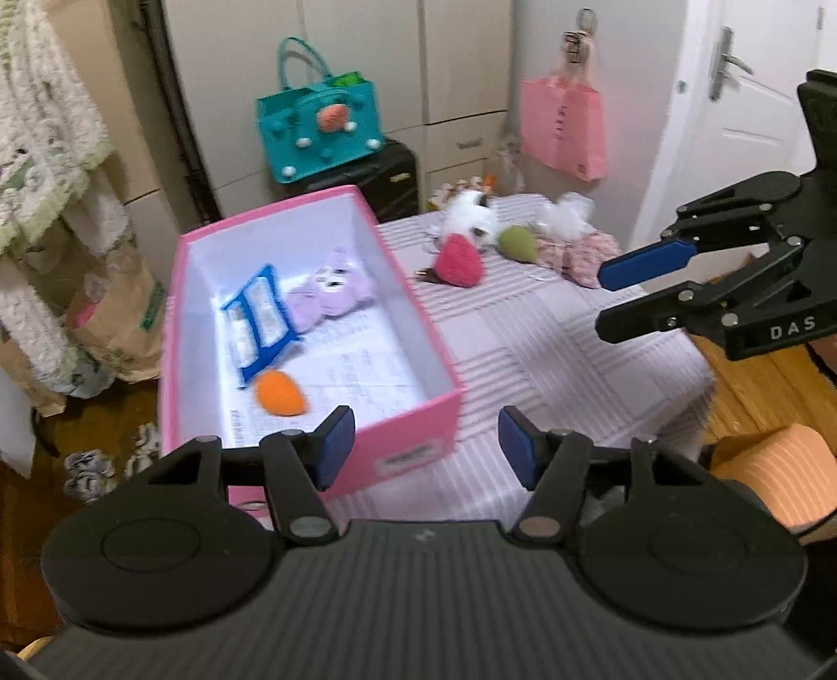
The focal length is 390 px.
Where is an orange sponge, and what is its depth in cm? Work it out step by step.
Location: (277, 393)
Endpoints: (264, 371), (291, 416)
Size in pixels = √((291 - 264)² + (416 - 371)²) = 52 px
True size ≈ 4.6 cm
Depth = focal length × true size / size in pixels = 390 × 4.6 / 52 = 34.5 cm
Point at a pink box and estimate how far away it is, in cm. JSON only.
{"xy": [292, 235], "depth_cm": 42.7}
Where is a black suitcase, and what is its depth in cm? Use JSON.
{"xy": [385, 176], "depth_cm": 98.3}
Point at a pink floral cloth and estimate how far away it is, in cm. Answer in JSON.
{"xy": [579, 260], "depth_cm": 44.4}
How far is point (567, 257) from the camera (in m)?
0.450
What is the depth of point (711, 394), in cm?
37.6
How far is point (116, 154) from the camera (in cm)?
80.5
